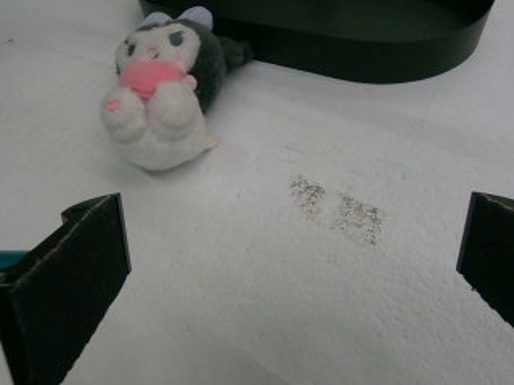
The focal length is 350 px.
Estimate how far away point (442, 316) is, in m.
0.14
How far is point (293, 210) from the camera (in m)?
0.18
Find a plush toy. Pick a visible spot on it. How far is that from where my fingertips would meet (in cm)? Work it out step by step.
Where the fingertips would meet: at (282, 212), depth ≈ 11.2 cm
Plush toy: at (175, 60), depth ≈ 19.0 cm
Ahead = object depth − fingertip depth = 19.0 − 11.2 = 7.8 cm
Right of the fingertips ≈ -5.2 cm
Down from the fingertips ≈ -7.9 cm
Total distance = √(ahead² + right² + down²) = √(7.8² + (-5.2)² + (-7.9)²) = 12.3 cm
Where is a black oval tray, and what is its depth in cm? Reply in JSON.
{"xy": [358, 40], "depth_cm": 21.3}
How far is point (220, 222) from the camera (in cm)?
17.6
